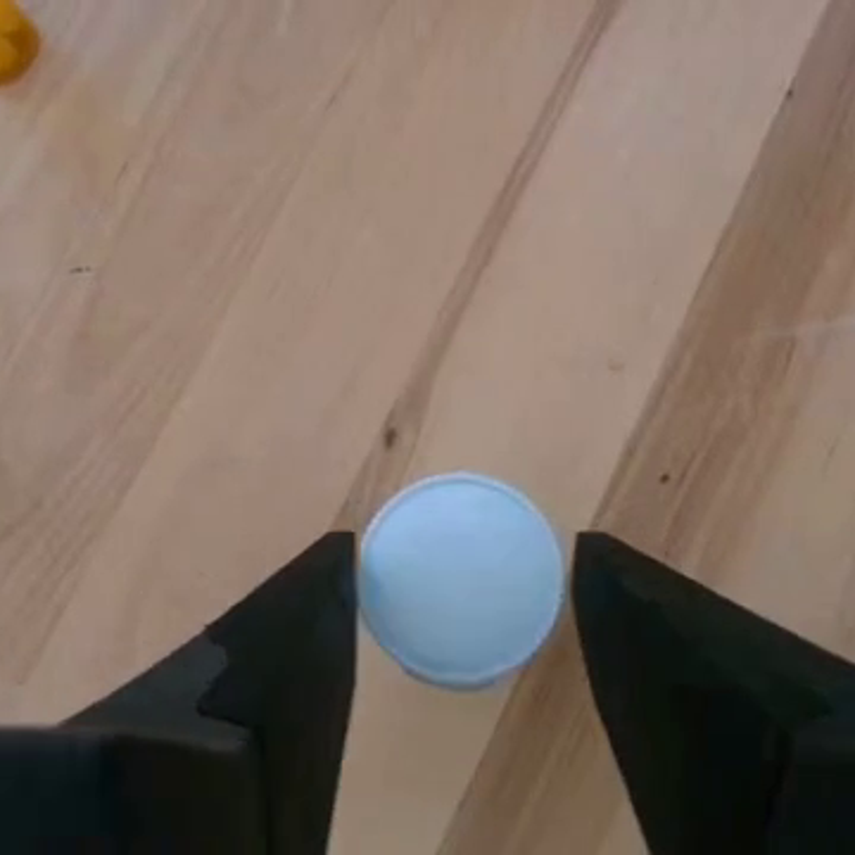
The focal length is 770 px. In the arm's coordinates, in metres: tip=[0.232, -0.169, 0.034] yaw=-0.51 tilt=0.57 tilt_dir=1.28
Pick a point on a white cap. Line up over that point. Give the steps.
White cap: pixel (461, 561)
Where the gripper would land: (457, 570)
Offset right in the picture ≈ 0.001 m
Offset up in the picture ≈ 0.000 m
Picture right, in the arm's axes = (cos(yaw), sin(yaw)) = (cos(-0.51), sin(-0.51)) = (0.873, -0.488)
Picture up, in the arm's axes = (-sin(yaw), cos(yaw)) = (0.488, 0.873)
Move = offset right × picture right + offset up × picture up = 0.001 × (0.873, -0.488) + 0.000 × (0.488, 0.873) = (0.001, 0.000) m
Target = tip + move = (0.232, -0.169) + (0.001, 0.000) = (0.233, -0.169) m
Length of the move = √(0.001² + 0.000²) = 0.001 m
Lined up before moving (within 0.02 m)? 0.001 < 0.02, so yes
